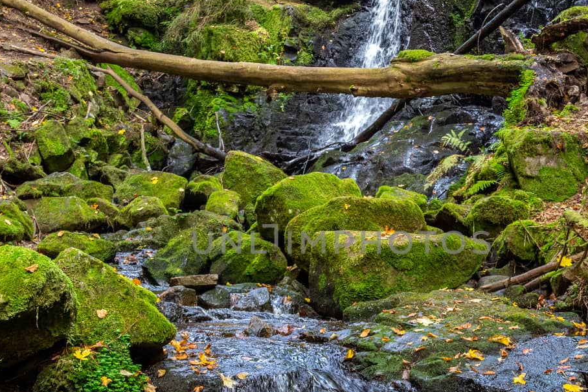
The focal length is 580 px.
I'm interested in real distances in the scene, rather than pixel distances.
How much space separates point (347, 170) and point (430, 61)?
11.9ft

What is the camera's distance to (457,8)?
18756 millimetres

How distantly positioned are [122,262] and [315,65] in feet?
42.3

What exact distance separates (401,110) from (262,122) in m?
4.62

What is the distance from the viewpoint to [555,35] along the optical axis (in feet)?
39.6

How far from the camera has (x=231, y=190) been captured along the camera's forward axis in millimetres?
12563

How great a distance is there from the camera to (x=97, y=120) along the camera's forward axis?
51.2 feet

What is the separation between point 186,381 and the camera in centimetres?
493

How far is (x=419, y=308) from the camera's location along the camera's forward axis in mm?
6544

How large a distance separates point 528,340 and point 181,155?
12848 millimetres

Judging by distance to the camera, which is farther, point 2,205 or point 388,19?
point 388,19

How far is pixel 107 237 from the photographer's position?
34.3 feet

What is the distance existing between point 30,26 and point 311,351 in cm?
1539

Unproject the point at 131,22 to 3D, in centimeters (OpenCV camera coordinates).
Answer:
(-548, -586, 2071)

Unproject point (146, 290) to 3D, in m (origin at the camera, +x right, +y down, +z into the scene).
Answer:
(-1.43, 0.93, 5.75)

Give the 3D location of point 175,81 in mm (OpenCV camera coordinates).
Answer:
(-4032, -3874, 20628)

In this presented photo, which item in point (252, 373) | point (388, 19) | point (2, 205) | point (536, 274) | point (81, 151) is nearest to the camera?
point (252, 373)

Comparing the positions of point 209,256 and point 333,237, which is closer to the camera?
point 333,237

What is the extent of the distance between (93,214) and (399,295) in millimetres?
6251

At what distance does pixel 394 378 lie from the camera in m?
5.12

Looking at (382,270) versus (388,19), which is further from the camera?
(388,19)

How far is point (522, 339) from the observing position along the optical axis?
212 inches

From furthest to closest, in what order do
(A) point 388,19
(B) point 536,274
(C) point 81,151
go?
(A) point 388,19 → (C) point 81,151 → (B) point 536,274
